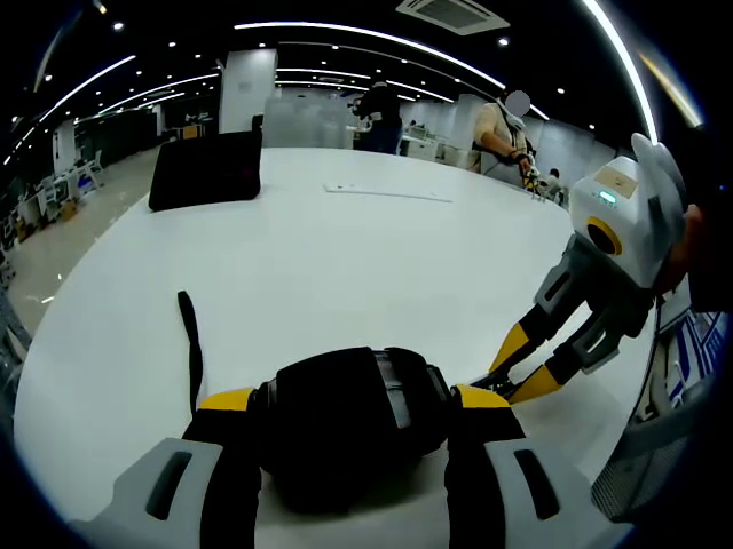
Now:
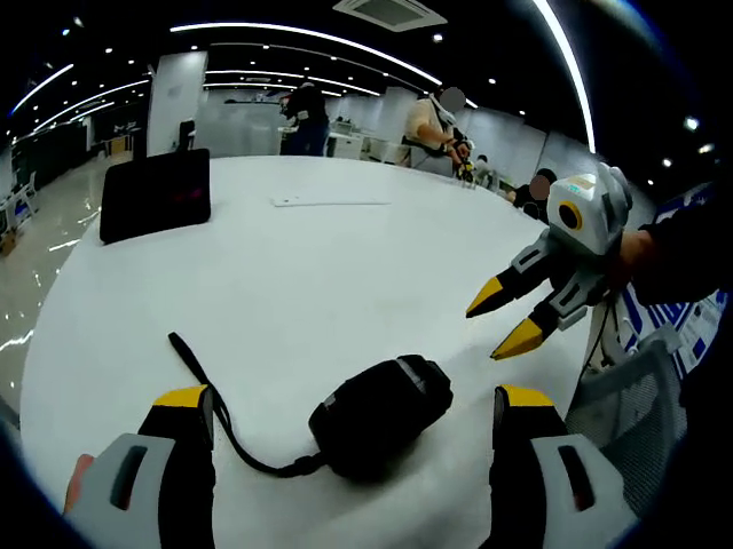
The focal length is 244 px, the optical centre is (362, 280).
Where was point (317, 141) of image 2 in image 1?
[390, 142]
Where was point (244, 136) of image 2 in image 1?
[315, 132]
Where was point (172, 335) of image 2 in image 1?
[181, 293]
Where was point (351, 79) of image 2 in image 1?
[423, 84]
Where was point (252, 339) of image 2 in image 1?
[258, 310]
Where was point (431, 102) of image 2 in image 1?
[498, 106]
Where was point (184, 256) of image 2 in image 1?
[222, 228]
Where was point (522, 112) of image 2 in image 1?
[592, 126]
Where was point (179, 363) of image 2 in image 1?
[180, 320]
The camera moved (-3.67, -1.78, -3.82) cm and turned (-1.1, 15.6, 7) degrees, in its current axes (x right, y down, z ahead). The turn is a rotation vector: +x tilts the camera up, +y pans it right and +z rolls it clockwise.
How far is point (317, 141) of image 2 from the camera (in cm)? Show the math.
Match in image 1: (390, 142)
Lens distortion: too large to triangulate
Depth by eye ~ 245.8 cm
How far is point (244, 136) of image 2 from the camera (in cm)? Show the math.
Match in image 1: (315, 132)
Lens distortion: too large to triangulate
Depth by eye ~ 103.0 cm
